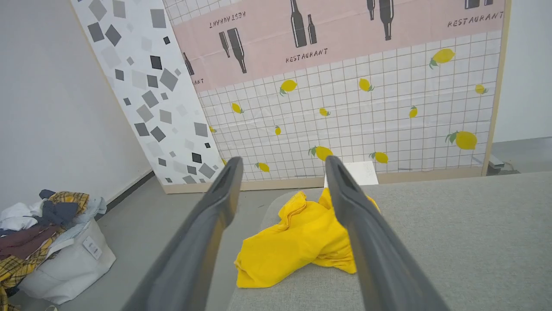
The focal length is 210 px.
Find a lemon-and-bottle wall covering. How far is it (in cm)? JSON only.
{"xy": [355, 79], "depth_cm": 83.8}
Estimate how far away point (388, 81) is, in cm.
81.5
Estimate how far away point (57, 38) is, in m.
1.16
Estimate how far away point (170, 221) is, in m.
1.18
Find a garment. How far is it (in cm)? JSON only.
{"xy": [307, 240], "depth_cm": 33.9}
